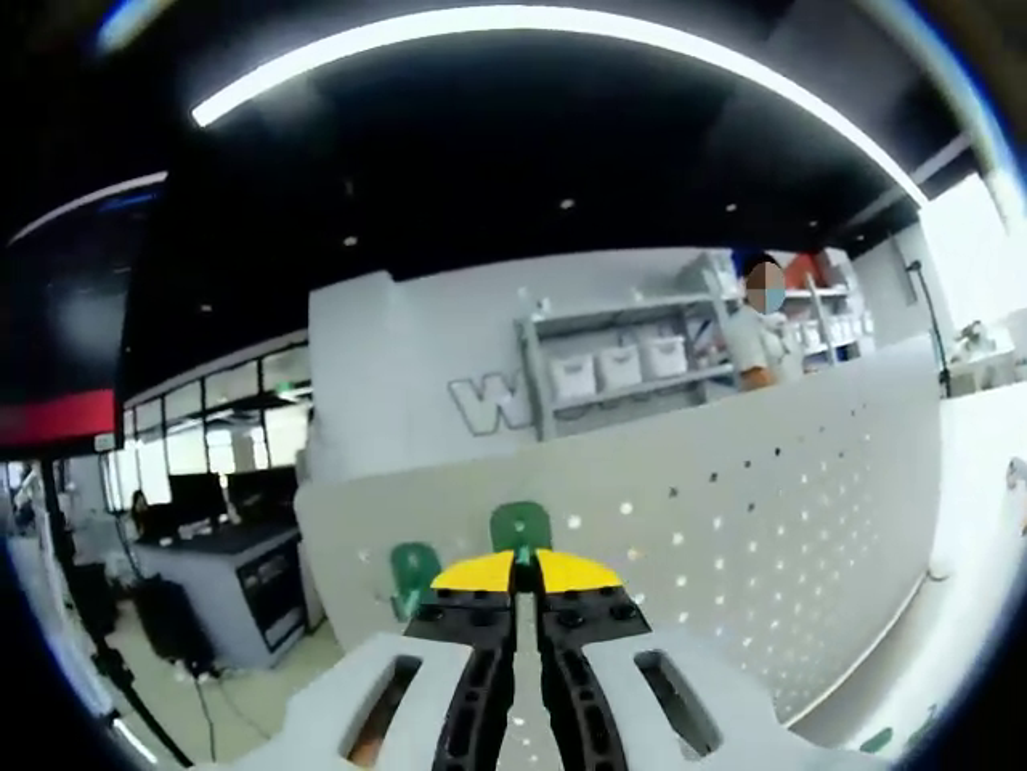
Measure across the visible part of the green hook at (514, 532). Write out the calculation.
Physical span ≈ 2.4 cm
Opposite edges: (491, 532), (551, 532)
Apparent span = 551 - 491 = 60 px
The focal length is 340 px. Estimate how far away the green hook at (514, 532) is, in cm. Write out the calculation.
Depth = focal length · physical span / apparent span = 340 · 2.4 / 60 = 13.6 cm
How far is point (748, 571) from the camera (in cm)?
14.7
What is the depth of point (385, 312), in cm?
247.0
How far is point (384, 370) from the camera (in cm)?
241.4
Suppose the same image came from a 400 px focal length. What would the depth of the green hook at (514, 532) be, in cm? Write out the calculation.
Depth = focal length · physical span / apparent span = 400 · 2.4 / 60 = 16.0 cm
